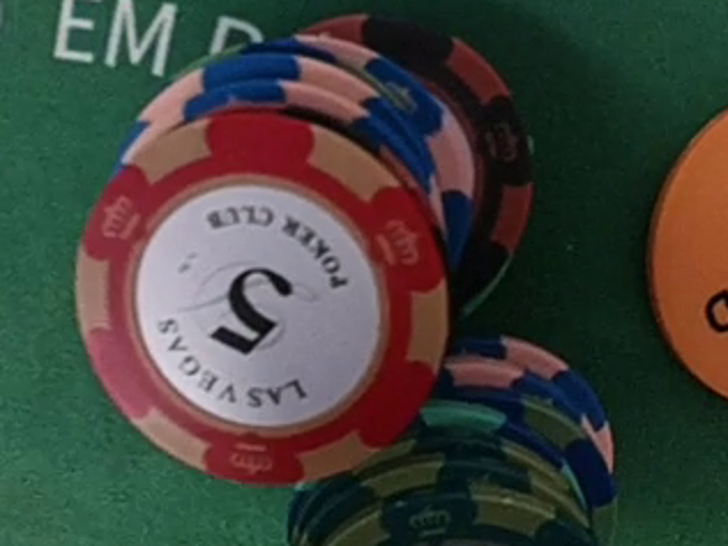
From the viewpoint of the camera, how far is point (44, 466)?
123mm

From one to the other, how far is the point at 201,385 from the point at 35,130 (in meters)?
0.053

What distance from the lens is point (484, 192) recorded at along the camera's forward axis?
9.5cm

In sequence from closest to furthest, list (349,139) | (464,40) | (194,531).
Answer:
(349,139), (464,40), (194,531)

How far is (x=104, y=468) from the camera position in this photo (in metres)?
0.121

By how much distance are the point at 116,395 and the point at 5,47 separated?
0.058 metres

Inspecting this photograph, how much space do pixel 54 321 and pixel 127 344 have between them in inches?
1.61

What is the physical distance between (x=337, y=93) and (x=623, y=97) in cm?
4.2

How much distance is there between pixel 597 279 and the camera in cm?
10.6

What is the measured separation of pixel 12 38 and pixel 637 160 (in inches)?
3.65

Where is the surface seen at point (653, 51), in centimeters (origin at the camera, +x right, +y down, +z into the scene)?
(3.9, -3.0, 9.8)

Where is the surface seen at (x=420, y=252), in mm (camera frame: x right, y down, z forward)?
(6, -2, 76)

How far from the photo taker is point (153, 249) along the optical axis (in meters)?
0.079

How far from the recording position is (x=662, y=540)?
0.115m

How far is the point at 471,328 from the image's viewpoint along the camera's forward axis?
0.359ft

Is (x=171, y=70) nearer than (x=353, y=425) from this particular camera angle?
No

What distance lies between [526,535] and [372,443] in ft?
0.072

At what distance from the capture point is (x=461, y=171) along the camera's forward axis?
92mm

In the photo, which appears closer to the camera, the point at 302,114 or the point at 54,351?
the point at 302,114

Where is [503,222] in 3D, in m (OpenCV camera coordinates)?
(0.017, -0.006, 0.095)

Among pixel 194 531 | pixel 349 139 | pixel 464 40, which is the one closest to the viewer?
pixel 349 139

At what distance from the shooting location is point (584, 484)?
0.097 m
